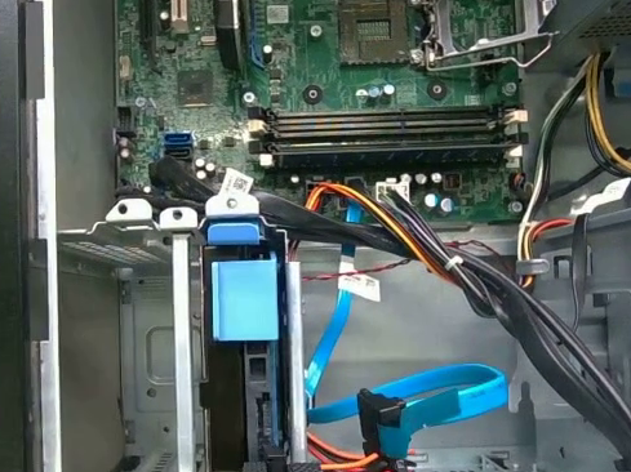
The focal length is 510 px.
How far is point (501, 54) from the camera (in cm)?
29.8
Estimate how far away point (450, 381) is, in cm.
18.8
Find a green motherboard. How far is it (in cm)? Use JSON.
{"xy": [330, 39], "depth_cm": 31.1}
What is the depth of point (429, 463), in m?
0.316
